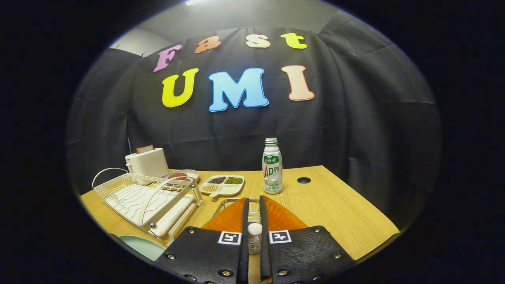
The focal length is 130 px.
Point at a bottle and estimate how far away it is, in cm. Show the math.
Position in the image: (272, 159)
Edges: (262, 165), (282, 165)
Size in pixels = 282 - 262 = 20 px
Physical size ≈ 5.6 cm
Distance = focal length · physical size / size in pixels = 130 · 5.6 / 20 = 36.4 cm
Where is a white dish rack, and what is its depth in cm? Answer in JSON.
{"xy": [155, 205], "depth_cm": 26.6}
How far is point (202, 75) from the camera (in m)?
0.665
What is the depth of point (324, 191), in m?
0.344
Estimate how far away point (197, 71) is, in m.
0.660
